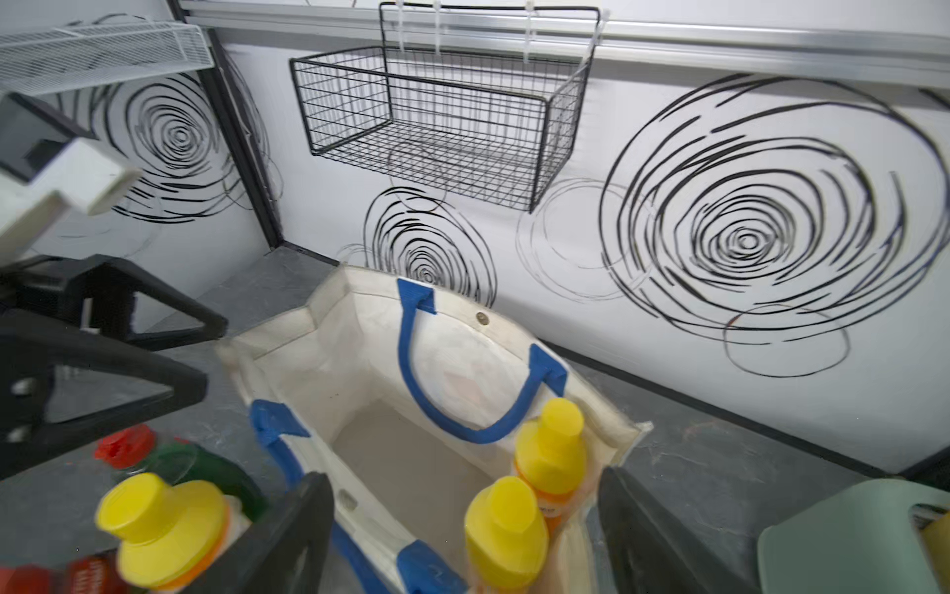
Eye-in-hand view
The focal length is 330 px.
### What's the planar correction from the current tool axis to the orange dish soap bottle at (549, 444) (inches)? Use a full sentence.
The alignment correction needed for the orange dish soap bottle at (549, 444) in the end effector's frame is 2.2in to the right and 3.8in down.

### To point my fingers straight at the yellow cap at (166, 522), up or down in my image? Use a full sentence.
For the fingers to point right at the yellow cap at (166, 522), the wrist-cam view says move down.

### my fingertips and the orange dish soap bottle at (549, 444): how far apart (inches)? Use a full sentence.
The distance from the fingertips to the orange dish soap bottle at (549, 444) is 5.9in.

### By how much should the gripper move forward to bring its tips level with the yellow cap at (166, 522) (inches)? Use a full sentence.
The gripper's remaining advance to be level with the yellow cap at (166, 522) is 2.2in.

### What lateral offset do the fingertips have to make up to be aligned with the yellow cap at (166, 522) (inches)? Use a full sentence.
The lateral move that lines the hand up with the yellow cap at (166, 522) is 7.0in to the left.

